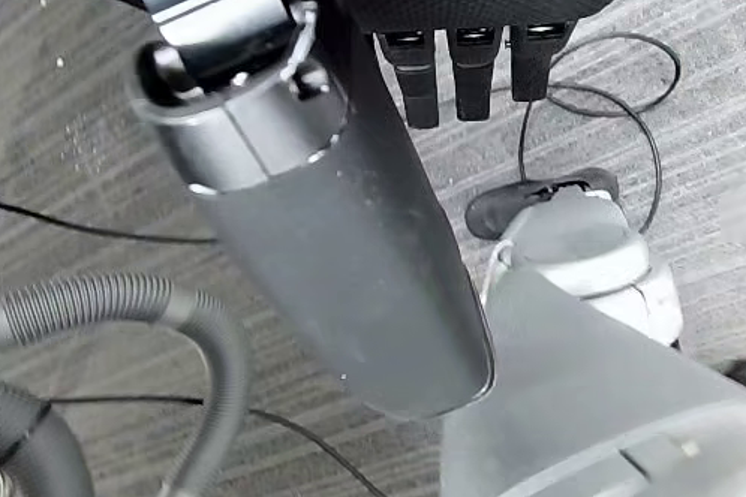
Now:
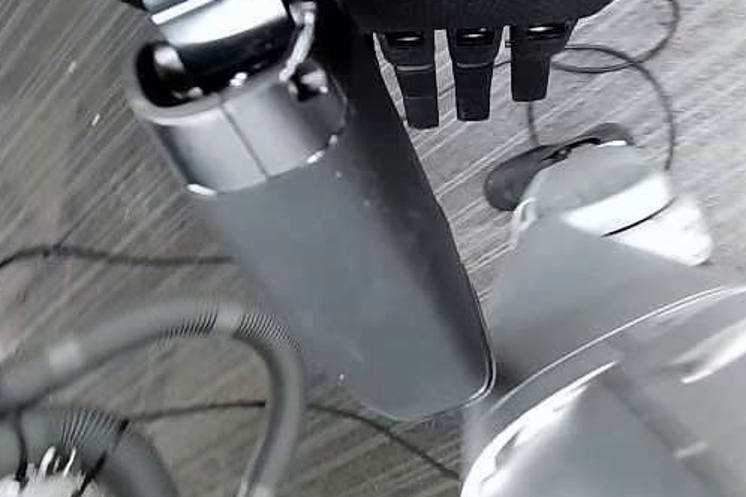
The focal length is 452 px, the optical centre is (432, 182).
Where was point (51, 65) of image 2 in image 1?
out of view
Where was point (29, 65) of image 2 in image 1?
out of view
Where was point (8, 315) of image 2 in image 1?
out of view
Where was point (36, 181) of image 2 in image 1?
out of view
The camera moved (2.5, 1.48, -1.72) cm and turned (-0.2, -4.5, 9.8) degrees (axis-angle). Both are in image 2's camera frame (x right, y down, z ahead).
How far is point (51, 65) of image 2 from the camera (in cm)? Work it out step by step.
Same point in image 1: out of view, so can't triangulate
Depth ≈ 88.5 cm
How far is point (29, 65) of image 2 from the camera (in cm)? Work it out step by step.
Same point in image 1: out of view, so can't triangulate
Depth ≈ 90.3 cm
